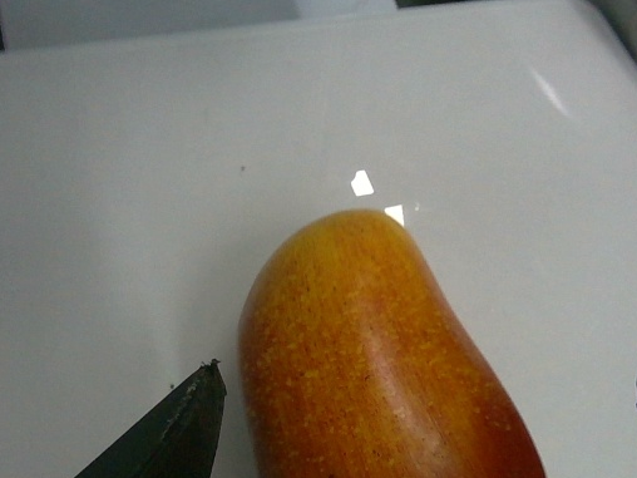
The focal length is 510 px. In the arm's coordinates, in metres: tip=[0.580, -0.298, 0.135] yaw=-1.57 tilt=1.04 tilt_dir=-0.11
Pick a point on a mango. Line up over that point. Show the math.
Mango: pixel (394, 449)
Spot straight below the gripper: (425, 387)
Gap right in the image ~ -0.006 m
Gap up in the image ~ -0.012 m
Image right, in the arm's axes = (cos(yaw), sin(yaw)) = (cos(-1.57), sin(-1.57)) = (0.001, -1.000)
Image up, in the arm's axes = (-sin(yaw), cos(yaw)) = (1.000, 0.001)
Move = gap right * image right + gap up * image up = -0.006 * (0.001, -1.000) + (-0.012) * (1.000, 0.001) = (-0.012, 0.006) m
Target = tip + move = (0.580, -0.298) + (-0.012, 0.006) = (0.568, -0.292) m
Distance to move = sqrt((-0.012)**2 + 0.006**2) = 0.013 m
Lined up already (within 0.02 m)? 0.013 < 0.02, so yes
